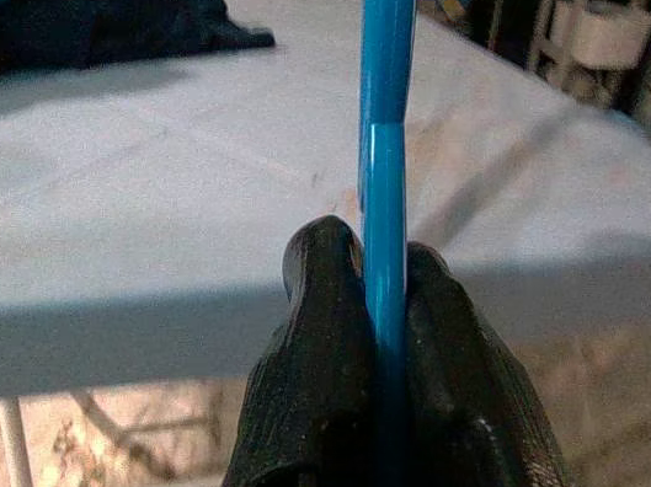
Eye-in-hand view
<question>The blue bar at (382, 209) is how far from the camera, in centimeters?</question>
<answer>8 cm</answer>
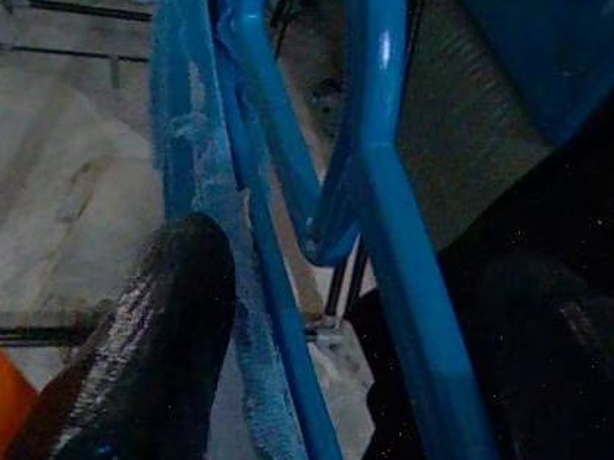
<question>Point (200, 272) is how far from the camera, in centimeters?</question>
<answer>8 cm</answer>
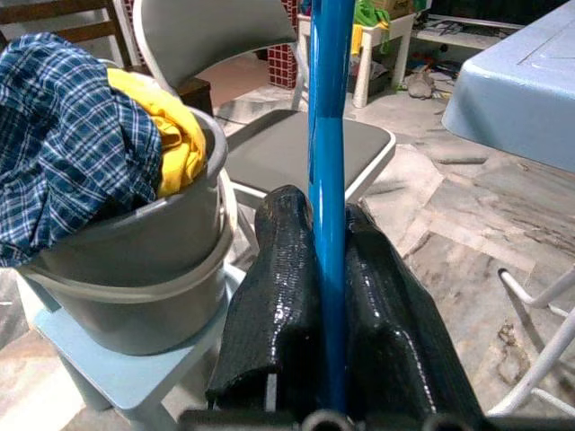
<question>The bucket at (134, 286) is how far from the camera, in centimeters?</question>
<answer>43 cm</answer>
